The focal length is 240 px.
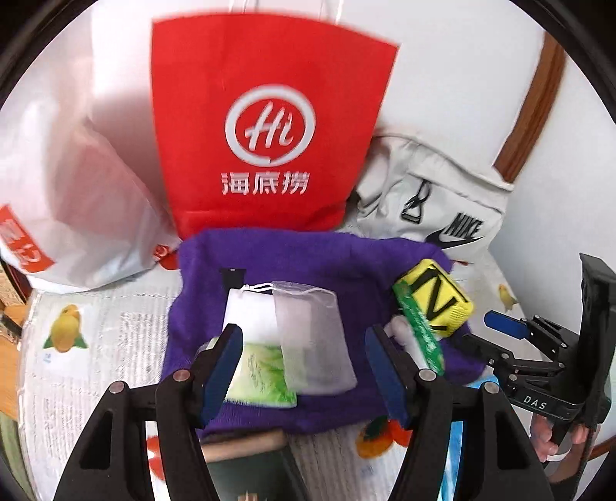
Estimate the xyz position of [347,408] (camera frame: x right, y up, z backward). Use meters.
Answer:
(0.039, -0.128, -0.186)

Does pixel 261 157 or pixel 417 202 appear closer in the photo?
pixel 261 157

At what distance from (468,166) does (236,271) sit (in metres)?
0.369

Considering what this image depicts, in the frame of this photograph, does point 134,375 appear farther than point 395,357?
Yes

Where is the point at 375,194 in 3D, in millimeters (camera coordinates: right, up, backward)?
(99, 101, -308)

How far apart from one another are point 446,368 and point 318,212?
10.23 inches

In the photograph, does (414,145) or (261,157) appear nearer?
(261,157)

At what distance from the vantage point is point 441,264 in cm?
31.2

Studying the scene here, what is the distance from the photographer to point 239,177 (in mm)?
230

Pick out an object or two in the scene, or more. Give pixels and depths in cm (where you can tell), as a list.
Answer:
- green wipes pack (262, 378): 17.0 cm
- small white roll (400, 332): 24.0 cm
- grey Nike bag (435, 208): 29.2 cm
- white mesh pouch (312, 339)
- purple towel (308, 262): 28.1 cm
- white plastic bag (77, 193)

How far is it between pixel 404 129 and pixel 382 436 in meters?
0.359

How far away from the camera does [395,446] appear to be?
18.3 cm

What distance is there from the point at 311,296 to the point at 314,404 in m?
0.105

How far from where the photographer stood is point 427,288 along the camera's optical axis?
28.0 cm

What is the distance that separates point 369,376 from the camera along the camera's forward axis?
223 mm

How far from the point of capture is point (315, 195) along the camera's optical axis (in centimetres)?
27.3

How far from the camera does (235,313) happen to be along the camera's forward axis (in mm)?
203

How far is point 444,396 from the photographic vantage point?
6.0 cm
